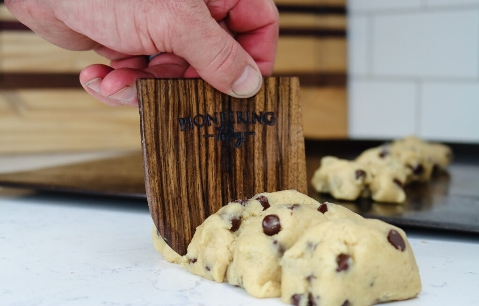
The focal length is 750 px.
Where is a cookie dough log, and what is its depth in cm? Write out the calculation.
Location: (230, 231)
Edges: (187, 269), (294, 190)
Apparent span = √((294 − 187)² + (269 − 190)²) = 133 px
True span ≈ 7.6 cm
Distance from the camera = focal length × true span ÷ apparent span = 750 × 7.6 ÷ 133 = 42.9 cm
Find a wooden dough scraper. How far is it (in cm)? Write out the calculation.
Location: (215, 149)
Edges: (145, 178), (300, 113)
Apparent span = √((300 − 145)² + (178 − 113)²) = 168 px
True span ≈ 10.3 cm
Distance from the camera = focal length × true span ÷ apparent span = 750 × 10.3 ÷ 168 = 46.0 cm
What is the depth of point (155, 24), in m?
0.42
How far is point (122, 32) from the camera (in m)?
0.43
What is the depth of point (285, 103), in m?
0.48
